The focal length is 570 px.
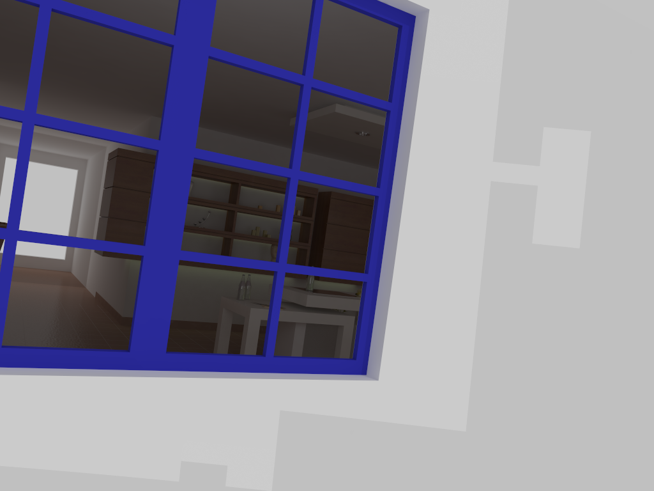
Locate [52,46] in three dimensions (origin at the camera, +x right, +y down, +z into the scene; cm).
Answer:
(-219, -159, 452)

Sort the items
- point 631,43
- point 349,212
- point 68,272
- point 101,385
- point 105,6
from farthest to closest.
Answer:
point 68,272 → point 349,212 → point 105,6 → point 631,43 → point 101,385

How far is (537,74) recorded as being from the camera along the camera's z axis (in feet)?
8.11

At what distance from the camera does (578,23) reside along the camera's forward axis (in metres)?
2.58

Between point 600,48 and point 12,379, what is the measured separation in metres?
2.74

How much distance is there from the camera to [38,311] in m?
6.80

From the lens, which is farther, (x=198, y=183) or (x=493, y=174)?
(x=198, y=183)

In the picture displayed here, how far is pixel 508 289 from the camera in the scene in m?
2.46

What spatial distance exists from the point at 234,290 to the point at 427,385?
17.4ft

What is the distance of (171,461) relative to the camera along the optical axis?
1779 millimetres

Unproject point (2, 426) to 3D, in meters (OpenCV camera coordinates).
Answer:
(-0.89, 0.49, 1.55)

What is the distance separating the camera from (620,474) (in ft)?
9.58

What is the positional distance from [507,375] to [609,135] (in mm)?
1264

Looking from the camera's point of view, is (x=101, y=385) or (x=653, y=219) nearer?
(x=101, y=385)

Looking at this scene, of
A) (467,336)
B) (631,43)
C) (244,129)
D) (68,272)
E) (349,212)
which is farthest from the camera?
(68,272)

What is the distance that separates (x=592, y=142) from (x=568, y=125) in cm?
18

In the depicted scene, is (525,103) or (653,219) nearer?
(525,103)

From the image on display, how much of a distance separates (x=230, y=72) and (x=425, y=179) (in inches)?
112

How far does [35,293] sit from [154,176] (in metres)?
7.55

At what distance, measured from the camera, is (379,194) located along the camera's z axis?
7.23ft

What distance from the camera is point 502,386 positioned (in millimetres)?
2472

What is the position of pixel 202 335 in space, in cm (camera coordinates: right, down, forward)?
(-147, 107, 671)

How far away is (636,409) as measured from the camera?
2956 millimetres
